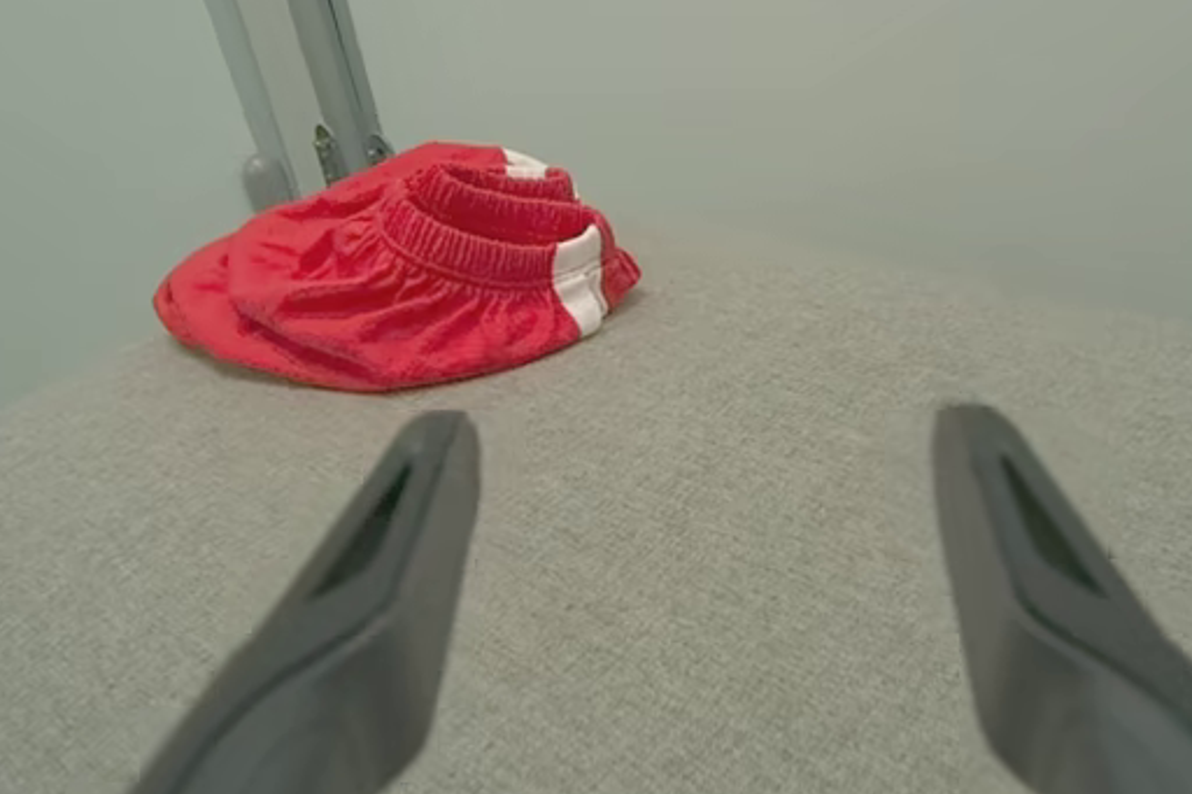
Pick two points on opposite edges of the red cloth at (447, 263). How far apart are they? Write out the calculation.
Actual size ≈ 15.1 cm
Edges: (226, 360), (585, 204)
Size in the image = √((585 - 226)² + (360 - 204)²) = 391 px
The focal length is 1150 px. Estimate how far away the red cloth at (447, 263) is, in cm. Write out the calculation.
Distance = focal length × actual size / size in the image = 1150 × 15.1 / 391 = 44.4 cm
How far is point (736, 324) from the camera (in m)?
0.424
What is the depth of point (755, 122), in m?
0.856
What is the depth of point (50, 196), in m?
0.973
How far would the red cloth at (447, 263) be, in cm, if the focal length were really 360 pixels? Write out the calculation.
Distance = focal length × actual size / size in the image = 360 × 15.1 / 391 = 13.9 cm
